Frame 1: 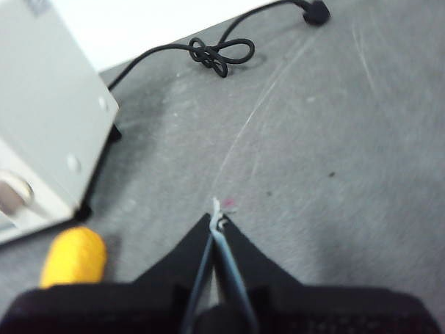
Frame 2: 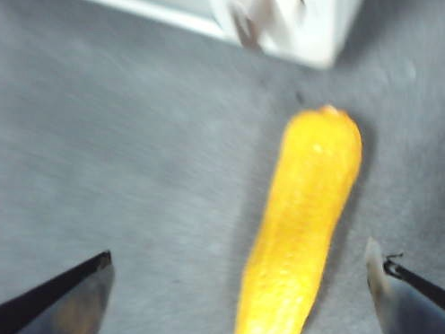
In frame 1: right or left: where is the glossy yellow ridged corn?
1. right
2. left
2.
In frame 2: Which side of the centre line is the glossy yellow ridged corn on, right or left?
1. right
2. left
1.
